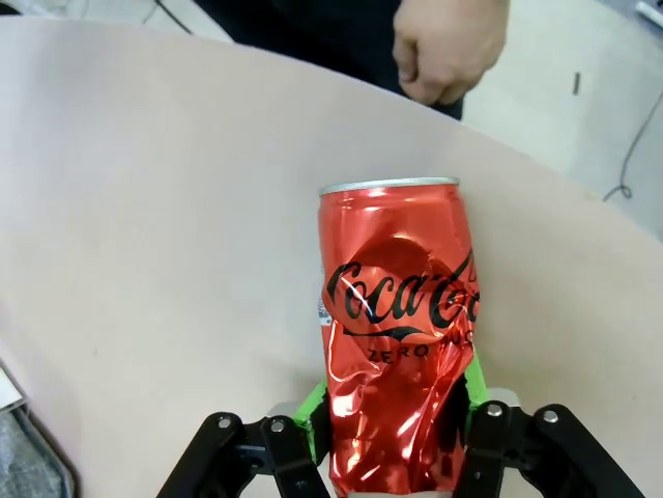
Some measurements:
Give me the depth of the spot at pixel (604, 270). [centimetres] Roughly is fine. Close to 13 centimetres.
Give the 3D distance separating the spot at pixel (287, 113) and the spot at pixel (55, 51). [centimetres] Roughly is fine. Somewhere around 25 centimetres.
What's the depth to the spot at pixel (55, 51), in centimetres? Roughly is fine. Looks like 23 centimetres.
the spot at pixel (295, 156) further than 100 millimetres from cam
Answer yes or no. Yes
